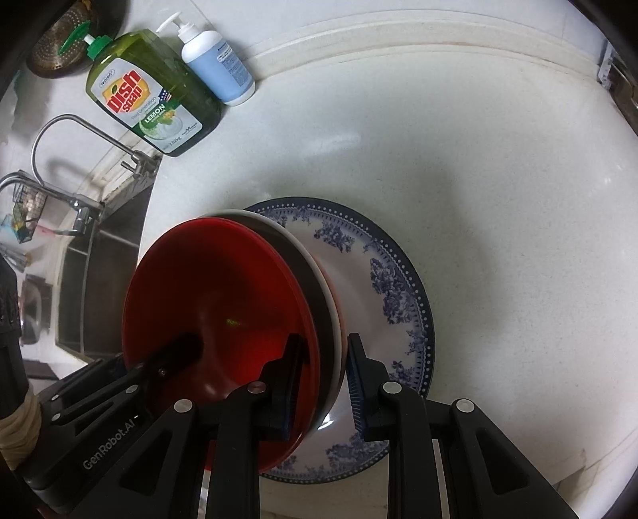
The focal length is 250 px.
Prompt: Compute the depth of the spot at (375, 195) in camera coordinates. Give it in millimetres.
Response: Looks like 190 millimetres.

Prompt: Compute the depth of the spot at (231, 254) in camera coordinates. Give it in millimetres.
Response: Looks like 128 millimetres.

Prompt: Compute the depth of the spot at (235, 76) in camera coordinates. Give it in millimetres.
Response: Looks like 236 millimetres.

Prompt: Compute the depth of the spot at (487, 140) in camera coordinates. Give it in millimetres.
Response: Looks like 168 millimetres.

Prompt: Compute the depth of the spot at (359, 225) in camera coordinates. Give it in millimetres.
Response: Looks like 160 millimetres.

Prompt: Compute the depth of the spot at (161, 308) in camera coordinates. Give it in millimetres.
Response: Looks like 130 millimetres.

